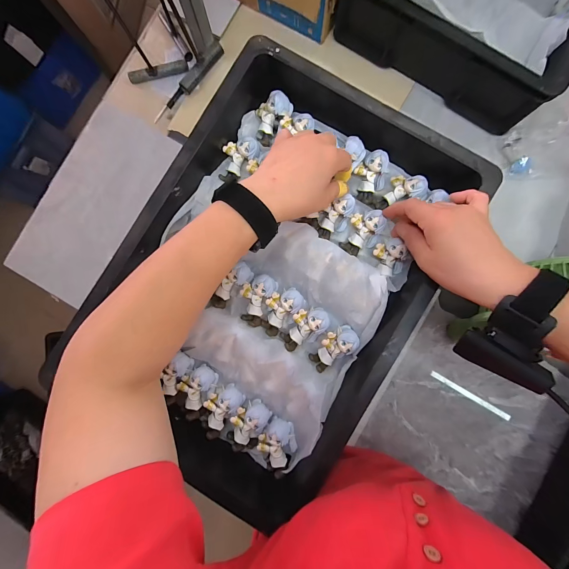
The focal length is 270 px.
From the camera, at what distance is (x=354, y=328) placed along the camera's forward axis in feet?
1.07

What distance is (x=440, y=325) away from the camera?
1.734 feet

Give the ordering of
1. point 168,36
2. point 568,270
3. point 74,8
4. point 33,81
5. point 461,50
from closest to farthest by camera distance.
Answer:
1. point 568,270
2. point 461,50
3. point 168,36
4. point 74,8
5. point 33,81

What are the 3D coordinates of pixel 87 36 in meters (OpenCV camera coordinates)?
(-0.846, -1.066, 1.161)

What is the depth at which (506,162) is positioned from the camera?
1.791 ft

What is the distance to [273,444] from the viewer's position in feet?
1.04

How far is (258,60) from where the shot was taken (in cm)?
29.7

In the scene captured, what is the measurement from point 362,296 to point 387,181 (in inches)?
6.14

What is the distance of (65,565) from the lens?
14.1cm

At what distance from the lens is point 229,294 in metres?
0.35

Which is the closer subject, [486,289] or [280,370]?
[486,289]

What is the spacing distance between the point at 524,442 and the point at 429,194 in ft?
1.68

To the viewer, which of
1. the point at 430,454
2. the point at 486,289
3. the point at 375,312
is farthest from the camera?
the point at 430,454

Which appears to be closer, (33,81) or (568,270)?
(568,270)

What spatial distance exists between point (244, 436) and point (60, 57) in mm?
1933

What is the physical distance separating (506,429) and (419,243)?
1.585 feet

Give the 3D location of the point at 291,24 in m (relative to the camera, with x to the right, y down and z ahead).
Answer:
(0.015, -0.529, 0.550)

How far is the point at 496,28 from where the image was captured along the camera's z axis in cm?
49.7

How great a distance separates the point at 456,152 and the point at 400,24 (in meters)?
0.34

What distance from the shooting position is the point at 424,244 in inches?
10.33

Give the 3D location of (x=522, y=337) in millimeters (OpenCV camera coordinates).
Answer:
(187, 42, 212)

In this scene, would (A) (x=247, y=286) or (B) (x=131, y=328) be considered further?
(A) (x=247, y=286)

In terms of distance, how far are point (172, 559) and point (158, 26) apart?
84.2 cm
